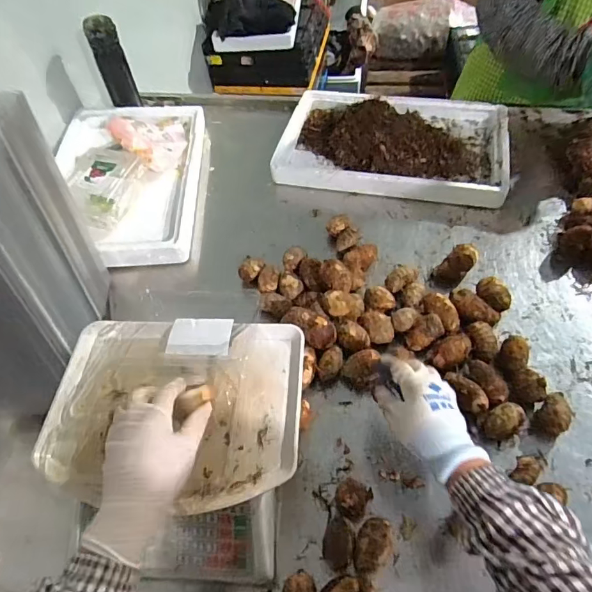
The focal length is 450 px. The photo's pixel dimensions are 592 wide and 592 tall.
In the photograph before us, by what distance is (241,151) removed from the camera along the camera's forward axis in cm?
104.8

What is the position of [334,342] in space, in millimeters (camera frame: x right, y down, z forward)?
(59, 71, 684)

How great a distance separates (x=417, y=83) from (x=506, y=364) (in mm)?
2415

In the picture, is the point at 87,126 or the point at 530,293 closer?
the point at 530,293

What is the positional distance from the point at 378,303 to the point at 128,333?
0.373 meters

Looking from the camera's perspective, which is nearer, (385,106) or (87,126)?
(385,106)

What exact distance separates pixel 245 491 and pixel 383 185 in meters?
0.633

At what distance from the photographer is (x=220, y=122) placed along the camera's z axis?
1113mm

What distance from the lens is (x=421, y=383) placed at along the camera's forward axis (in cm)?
49.5

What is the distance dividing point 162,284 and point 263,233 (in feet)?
0.711

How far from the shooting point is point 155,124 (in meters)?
1.008

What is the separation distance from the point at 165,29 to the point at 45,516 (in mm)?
1498

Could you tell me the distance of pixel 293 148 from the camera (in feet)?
3.229

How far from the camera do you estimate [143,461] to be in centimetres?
38.3

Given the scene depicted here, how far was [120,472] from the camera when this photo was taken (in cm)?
38.9

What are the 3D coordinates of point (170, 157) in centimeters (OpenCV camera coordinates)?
(-27.2, -30.0, 97.1)

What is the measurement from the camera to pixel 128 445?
394mm

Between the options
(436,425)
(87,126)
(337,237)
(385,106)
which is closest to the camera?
(436,425)

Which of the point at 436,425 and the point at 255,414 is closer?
the point at 436,425

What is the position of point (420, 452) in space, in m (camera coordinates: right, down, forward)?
(0.129, 0.162, 0.463)

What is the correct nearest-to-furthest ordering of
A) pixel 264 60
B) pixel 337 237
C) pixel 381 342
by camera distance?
pixel 381 342 < pixel 337 237 < pixel 264 60

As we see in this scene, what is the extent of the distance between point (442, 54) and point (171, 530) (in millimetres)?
2735

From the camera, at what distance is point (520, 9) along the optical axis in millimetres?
872
